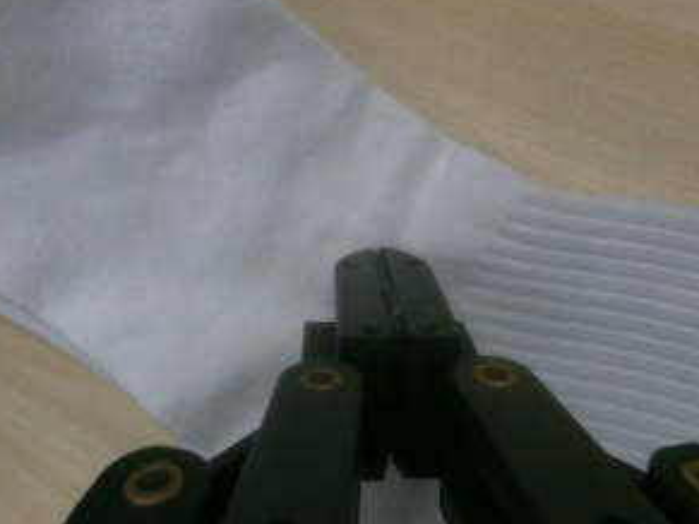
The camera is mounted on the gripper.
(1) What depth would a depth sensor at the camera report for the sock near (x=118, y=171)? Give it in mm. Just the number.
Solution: 137
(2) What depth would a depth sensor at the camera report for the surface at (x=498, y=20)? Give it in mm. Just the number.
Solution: 123
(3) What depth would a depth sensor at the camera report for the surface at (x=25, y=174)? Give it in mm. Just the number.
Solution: 142
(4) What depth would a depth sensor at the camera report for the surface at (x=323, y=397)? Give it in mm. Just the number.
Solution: 65
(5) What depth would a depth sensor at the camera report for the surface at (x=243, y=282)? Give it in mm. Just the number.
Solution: 125
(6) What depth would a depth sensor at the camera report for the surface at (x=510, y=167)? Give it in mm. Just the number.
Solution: 117
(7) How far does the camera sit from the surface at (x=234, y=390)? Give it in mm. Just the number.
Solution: 121
